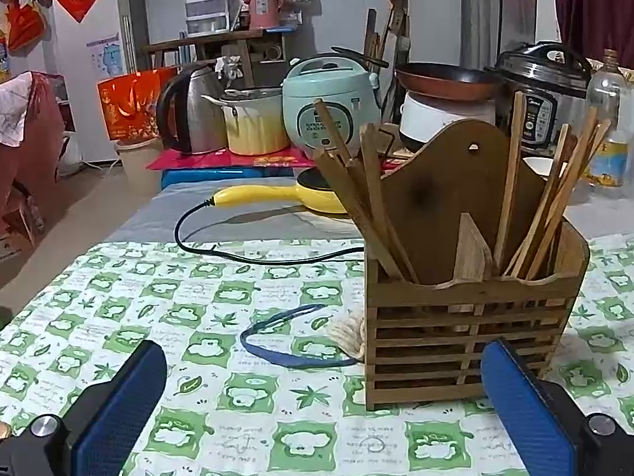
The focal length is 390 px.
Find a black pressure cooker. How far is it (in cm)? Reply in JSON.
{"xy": [551, 74], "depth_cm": 71.0}
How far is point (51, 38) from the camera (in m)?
1.97
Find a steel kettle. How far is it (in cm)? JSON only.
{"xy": [190, 125], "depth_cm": 90.5}
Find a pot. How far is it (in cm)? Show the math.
Location: (254, 114)
Edges: (242, 90), (251, 155)
Apparent span = sqrt((251 - 242)**2 + (155 - 90)**2) = 66 px
Actual span ~ 15.3 cm
Distance = focal length * actual span / apparent span = 390 * 15.3 / 66 = 90.4 cm
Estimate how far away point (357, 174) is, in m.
0.18
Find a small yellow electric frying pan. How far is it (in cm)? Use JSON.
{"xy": [310, 188], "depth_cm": 59.9}
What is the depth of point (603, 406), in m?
0.23
